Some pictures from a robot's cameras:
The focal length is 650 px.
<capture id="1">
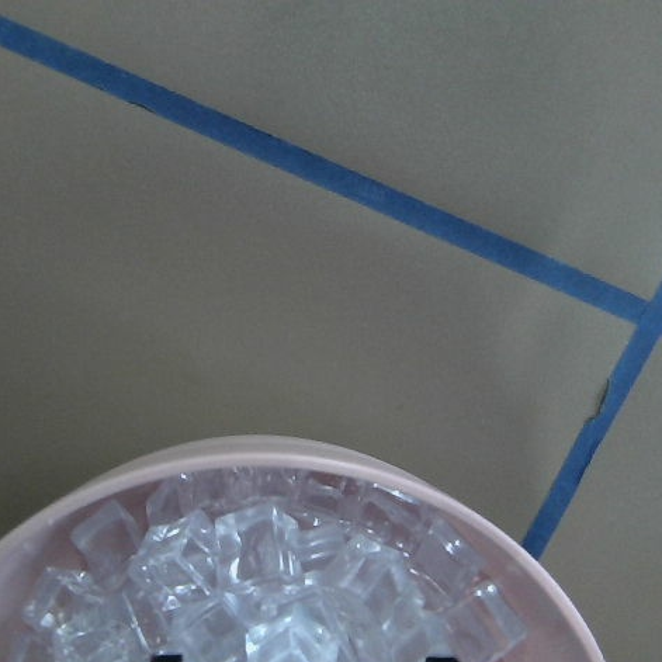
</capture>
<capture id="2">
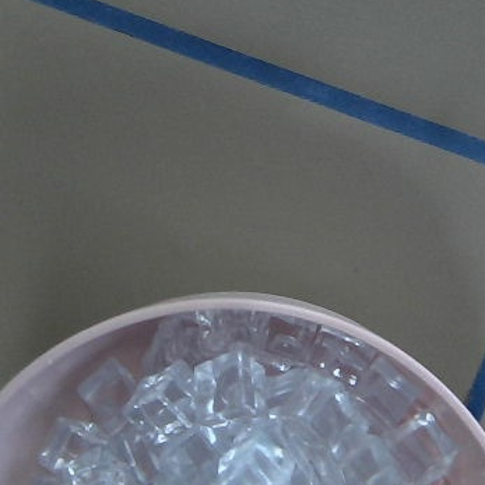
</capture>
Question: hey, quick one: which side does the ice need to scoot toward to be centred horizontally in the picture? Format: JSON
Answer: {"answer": "right"}

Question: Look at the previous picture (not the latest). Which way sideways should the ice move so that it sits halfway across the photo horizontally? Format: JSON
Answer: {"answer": "right"}

